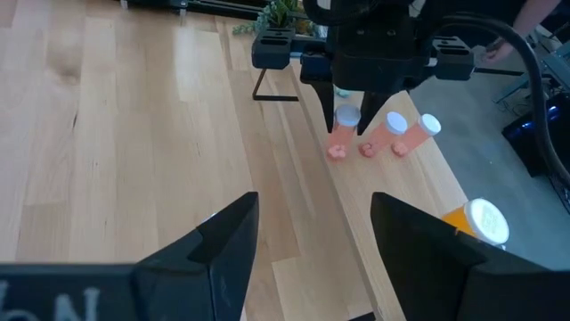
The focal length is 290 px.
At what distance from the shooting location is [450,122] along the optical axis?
237.8 cm

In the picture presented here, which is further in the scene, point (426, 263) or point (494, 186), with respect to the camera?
point (494, 186)

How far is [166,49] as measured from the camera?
537 mm

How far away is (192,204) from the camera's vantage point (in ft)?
1.323

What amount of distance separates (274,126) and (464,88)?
2930 mm

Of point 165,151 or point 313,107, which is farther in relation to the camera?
point 165,151

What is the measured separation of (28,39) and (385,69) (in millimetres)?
551

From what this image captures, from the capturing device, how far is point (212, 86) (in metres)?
0.527

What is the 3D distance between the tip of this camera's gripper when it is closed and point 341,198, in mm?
211

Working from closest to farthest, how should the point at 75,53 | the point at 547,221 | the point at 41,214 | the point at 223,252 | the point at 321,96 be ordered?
the point at 223,252 → the point at 321,96 → the point at 41,214 → the point at 75,53 → the point at 547,221

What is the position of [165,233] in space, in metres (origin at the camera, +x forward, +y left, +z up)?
(0.370, 0.153, -0.099)

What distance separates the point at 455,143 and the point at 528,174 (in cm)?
75.8

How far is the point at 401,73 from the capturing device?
0.605ft

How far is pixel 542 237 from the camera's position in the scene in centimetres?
202.9

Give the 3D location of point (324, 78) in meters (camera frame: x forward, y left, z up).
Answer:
(0.251, -0.036, 0.069)

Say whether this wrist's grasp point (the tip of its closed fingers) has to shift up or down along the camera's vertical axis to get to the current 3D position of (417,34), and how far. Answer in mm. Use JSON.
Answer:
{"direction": "up", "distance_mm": 98}

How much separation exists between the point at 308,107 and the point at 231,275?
0.312 meters

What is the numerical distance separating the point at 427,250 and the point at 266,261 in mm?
353

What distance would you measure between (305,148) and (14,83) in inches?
17.64

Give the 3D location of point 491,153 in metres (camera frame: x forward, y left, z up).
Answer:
(2.346, -1.716, 0.024)

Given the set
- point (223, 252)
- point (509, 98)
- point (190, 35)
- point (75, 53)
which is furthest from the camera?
point (509, 98)

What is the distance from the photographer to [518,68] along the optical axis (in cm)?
342.0

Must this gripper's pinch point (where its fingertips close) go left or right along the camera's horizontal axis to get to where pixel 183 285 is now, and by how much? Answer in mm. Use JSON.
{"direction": "left", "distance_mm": 28}

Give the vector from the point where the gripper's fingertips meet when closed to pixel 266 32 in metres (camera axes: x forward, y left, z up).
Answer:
(0.140, 0.025, 0.127)

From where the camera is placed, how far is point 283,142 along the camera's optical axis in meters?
0.517

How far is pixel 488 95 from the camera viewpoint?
286.7cm

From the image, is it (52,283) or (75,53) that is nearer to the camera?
(52,283)
